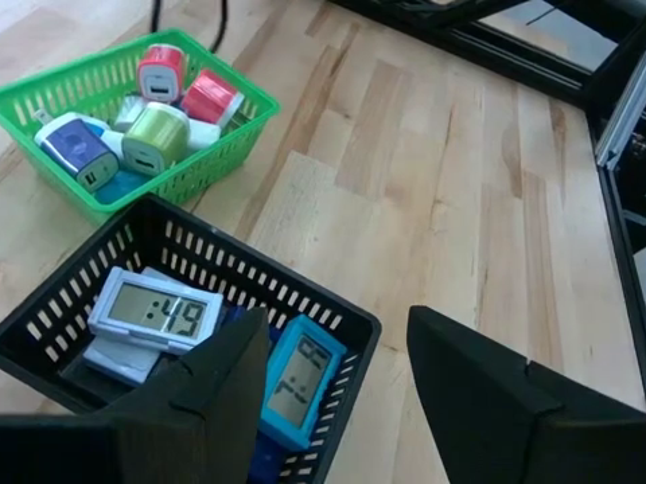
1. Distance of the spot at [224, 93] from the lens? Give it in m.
approx. 0.310 m
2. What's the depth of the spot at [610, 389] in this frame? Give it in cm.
approx. 33.1 cm
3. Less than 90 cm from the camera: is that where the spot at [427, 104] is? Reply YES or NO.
YES
